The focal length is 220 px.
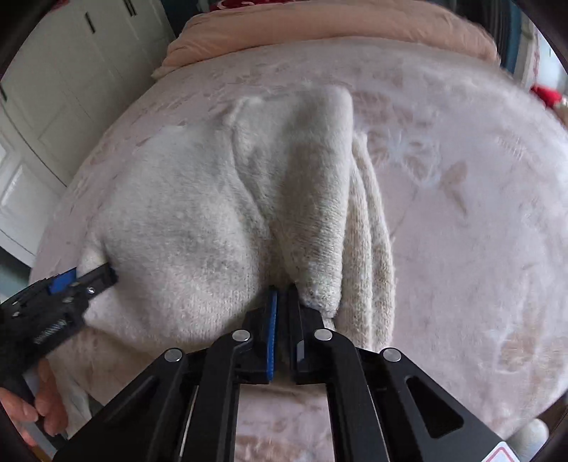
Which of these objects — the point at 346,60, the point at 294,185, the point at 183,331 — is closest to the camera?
the point at 183,331

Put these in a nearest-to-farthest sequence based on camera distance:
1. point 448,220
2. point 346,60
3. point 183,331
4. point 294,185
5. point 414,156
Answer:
point 183,331 → point 294,185 → point 448,220 → point 414,156 → point 346,60

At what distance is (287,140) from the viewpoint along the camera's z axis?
0.14 meters

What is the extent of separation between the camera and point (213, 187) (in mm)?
129

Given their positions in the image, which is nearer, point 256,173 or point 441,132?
point 256,173

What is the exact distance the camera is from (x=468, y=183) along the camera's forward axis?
157mm

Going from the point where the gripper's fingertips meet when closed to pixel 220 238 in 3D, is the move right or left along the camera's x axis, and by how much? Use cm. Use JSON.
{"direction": "left", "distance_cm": 3.5}

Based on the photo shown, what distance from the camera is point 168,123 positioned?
0.34m

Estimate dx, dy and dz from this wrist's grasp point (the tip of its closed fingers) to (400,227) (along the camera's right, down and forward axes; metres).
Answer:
(0.086, -0.045, 0.021)

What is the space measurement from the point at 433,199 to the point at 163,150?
237 mm

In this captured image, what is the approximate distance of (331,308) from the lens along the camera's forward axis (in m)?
0.09

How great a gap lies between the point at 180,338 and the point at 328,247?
87 millimetres

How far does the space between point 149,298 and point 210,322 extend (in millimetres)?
43

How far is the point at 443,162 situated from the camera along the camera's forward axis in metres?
0.17

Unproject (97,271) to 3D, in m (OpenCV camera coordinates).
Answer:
(-0.137, 0.024, 0.117)

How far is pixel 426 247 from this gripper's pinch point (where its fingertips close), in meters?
0.11

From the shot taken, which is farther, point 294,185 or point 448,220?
point 448,220

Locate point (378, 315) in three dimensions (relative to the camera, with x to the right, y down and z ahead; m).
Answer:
(0.046, 0.038, 0.097)

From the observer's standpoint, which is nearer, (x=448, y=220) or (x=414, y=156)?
(x=448, y=220)

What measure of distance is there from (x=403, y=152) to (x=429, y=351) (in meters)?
0.18

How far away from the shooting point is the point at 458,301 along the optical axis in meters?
0.11

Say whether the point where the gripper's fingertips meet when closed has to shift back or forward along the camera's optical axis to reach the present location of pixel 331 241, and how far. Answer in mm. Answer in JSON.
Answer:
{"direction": "back", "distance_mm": 29}

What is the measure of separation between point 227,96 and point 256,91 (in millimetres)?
58

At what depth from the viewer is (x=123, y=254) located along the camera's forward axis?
0.12m

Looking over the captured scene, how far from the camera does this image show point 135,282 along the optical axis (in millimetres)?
113

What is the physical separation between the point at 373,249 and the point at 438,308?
0.223 feet

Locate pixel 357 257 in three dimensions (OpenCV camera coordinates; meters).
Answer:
(0.036, 0.009, 0.104)
